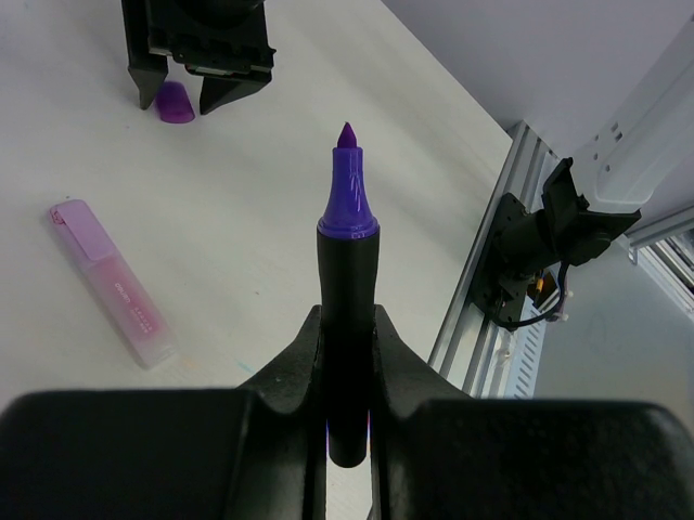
**What is the maximum extent of the pale pink marker at (110, 284)?**
About 114 millimetres.

**How far back from the lens is the pale pink marker at (110, 284)?**
About 258 millimetres.

**Give the 3D distance separating the pale pink marker at (110, 284) and the dark-bodied pen at (347, 272).**
About 211 millimetres.

